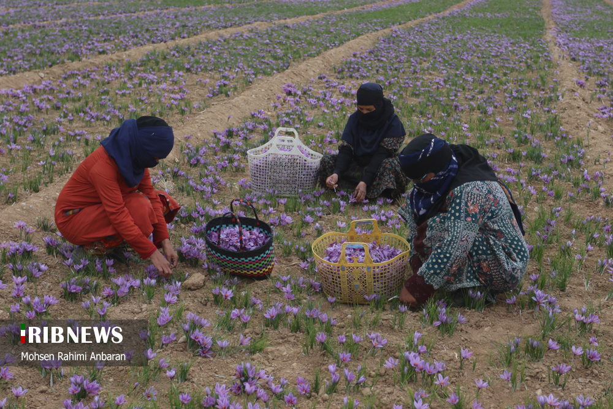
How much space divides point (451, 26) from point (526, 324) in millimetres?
22551

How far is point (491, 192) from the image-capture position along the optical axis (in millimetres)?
3324

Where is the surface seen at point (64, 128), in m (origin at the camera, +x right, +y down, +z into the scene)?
(-3.66, -1.15, 7.50)

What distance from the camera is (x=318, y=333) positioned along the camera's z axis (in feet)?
10.3

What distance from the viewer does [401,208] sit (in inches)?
161

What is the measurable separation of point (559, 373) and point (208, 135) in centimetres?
619

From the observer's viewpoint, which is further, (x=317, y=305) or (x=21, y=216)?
(x=21, y=216)

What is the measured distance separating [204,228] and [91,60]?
8.74 m

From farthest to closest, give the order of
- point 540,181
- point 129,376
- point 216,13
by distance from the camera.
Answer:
point 216,13 → point 540,181 → point 129,376

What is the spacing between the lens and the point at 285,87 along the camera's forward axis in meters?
10.3

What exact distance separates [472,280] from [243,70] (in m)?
9.19

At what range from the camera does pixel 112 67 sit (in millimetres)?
11109

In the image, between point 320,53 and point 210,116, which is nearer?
point 210,116

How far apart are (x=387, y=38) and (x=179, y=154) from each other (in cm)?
1353

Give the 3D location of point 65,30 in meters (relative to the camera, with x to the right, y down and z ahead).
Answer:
(-7.33, -5.28, 15.06)

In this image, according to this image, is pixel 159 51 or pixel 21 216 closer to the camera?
pixel 21 216

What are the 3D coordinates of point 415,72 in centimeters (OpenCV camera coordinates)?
(281, -340, 1271)

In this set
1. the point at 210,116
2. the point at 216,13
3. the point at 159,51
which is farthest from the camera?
the point at 216,13

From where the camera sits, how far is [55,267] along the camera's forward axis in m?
4.05

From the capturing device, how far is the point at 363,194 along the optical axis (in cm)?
527

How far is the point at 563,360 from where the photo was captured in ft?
9.89

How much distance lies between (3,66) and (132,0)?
1978cm

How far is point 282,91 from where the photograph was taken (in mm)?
10422
